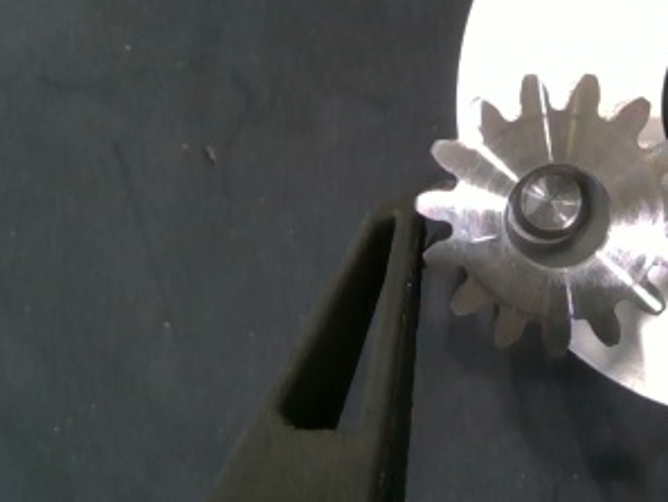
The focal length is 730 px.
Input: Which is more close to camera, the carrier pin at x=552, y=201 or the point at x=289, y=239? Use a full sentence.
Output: Of the carrier pin at x=552, y=201 and the point at x=289, y=239, nearest the camera position is the carrier pin at x=552, y=201.
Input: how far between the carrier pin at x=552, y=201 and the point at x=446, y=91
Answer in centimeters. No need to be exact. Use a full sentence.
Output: The vector from the carrier pin at x=552, y=201 to the point at x=446, y=91 has a length of 6 cm.
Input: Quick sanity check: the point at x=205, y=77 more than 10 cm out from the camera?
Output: Yes.
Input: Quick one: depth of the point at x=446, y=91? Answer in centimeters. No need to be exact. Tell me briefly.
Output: The point at x=446, y=91 sits 16 cm from the camera.
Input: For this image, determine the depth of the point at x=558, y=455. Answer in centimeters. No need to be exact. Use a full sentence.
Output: In camera coordinates, the point at x=558, y=455 has a depth of 16 cm.
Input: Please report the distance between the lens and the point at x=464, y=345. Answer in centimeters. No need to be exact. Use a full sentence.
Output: Looking through the camera, the point at x=464, y=345 is about 17 cm away.
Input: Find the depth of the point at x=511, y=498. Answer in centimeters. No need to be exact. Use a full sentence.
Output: From the lens, the point at x=511, y=498 is about 17 cm away.
